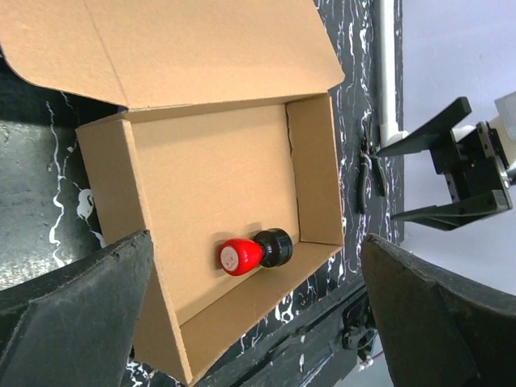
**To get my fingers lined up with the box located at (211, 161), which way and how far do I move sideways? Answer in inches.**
left by 2

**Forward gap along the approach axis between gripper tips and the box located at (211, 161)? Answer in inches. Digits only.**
6

